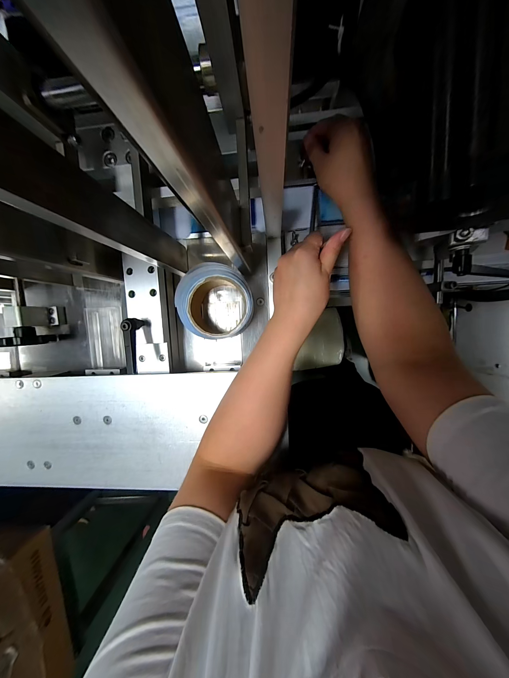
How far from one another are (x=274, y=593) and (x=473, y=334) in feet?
2.502

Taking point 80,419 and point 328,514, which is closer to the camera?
point 328,514

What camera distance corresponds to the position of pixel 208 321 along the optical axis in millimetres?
377

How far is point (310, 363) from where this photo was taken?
104.6 centimetres

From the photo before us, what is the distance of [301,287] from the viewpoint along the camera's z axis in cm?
26.1

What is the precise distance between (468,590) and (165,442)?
13.17 inches

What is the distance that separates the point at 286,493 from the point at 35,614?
3.194ft

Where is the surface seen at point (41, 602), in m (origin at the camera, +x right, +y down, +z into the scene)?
(-0.600, 0.743, 0.662)

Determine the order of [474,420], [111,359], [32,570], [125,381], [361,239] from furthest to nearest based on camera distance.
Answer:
[32,570] > [111,359] > [125,381] > [361,239] > [474,420]

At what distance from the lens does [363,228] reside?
26.6 centimetres

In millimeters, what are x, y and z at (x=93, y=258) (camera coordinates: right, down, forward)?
(-226, -113, 330)

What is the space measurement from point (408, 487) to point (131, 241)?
0.339 m

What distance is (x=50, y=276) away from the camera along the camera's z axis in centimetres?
36.5

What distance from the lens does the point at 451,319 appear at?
26.85 inches

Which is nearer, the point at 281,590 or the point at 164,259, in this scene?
the point at 281,590

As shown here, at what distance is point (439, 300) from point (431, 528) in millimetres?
280

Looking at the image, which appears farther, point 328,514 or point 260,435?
point 260,435

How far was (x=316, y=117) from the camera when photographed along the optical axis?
293 millimetres

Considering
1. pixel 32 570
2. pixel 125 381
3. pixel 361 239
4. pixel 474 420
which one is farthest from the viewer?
pixel 32 570

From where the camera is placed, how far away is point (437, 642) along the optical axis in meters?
0.123

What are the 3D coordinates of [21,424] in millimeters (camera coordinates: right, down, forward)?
(-371, 136, 373)

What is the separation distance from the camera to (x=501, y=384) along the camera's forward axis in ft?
1.818
